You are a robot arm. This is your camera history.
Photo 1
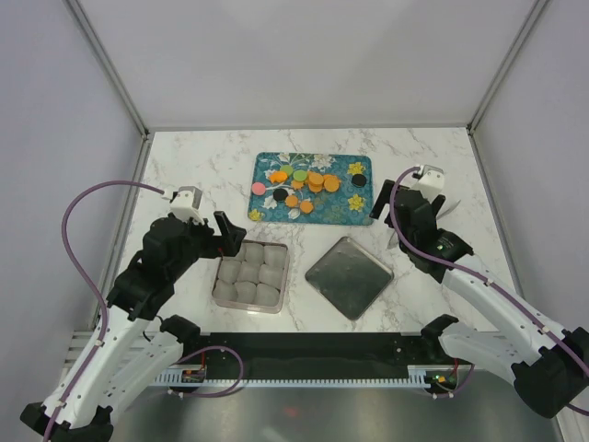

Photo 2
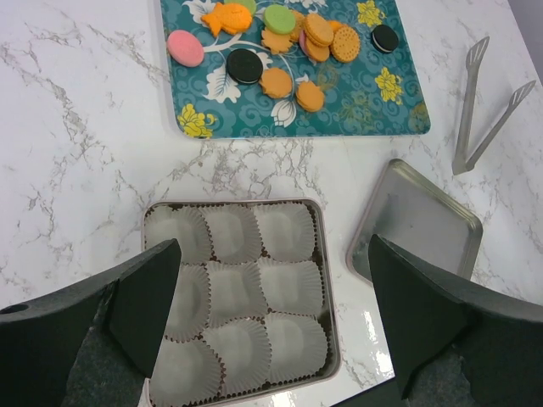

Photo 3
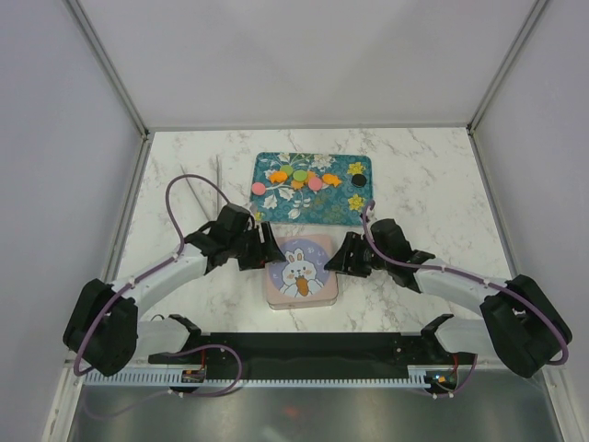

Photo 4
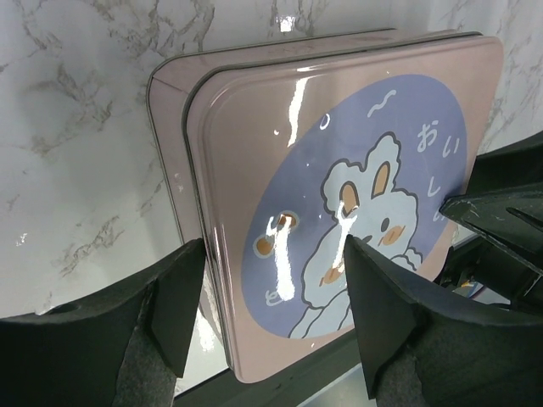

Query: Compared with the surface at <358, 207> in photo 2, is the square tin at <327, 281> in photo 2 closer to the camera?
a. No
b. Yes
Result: b
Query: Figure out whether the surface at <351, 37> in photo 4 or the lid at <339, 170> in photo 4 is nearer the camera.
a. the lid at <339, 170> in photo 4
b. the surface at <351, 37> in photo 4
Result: a
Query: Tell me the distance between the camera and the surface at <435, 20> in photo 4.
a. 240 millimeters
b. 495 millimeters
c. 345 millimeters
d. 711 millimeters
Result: a
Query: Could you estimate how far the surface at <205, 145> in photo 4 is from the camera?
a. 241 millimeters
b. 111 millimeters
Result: b
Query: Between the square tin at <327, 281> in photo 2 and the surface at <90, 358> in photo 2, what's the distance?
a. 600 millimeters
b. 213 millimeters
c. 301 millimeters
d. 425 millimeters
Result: c
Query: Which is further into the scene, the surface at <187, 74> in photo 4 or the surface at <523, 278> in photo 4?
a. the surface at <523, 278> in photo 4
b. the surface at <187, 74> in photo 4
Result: a
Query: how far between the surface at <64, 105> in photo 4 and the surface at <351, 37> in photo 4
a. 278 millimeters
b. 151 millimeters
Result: b
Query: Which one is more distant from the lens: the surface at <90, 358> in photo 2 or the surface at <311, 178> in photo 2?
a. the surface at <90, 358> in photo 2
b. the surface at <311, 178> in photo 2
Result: b
